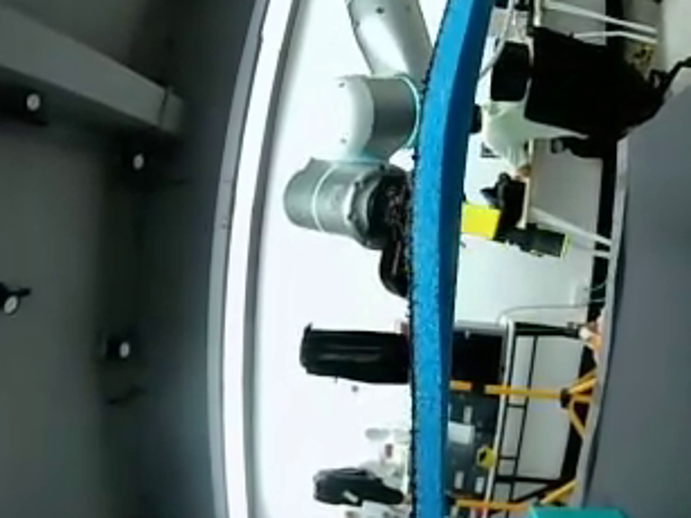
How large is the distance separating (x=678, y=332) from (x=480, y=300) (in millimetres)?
2565

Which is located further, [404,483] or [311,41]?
[311,41]

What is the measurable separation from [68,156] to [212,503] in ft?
8.551

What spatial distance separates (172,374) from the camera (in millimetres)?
3223

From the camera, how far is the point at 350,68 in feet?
11.143

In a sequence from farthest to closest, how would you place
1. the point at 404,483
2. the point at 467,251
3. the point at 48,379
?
the point at 467,251, the point at 404,483, the point at 48,379

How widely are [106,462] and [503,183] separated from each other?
10.455 feet

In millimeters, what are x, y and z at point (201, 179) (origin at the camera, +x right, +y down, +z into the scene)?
(-1021, -595, 3251)

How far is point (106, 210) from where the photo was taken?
3007mm

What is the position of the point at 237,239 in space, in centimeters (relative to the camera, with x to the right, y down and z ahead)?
(-74.2, -15.1, 323.1)

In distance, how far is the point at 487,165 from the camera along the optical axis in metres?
2.995

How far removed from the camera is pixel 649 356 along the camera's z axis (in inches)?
24.01

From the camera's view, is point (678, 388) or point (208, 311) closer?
point (678, 388)

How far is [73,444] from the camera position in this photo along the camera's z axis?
2553 millimetres

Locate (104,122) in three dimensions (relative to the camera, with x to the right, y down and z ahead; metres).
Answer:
(-1.533, -0.930, 2.671)

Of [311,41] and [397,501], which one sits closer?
[397,501]

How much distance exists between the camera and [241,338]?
328.0cm

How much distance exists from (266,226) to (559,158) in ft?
6.904

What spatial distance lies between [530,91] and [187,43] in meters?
2.670

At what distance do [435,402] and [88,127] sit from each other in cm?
318.3

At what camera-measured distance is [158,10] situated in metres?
3.075

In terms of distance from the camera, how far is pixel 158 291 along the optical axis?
327.1 centimetres

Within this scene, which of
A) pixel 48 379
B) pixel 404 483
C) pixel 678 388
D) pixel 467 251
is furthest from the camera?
pixel 467 251
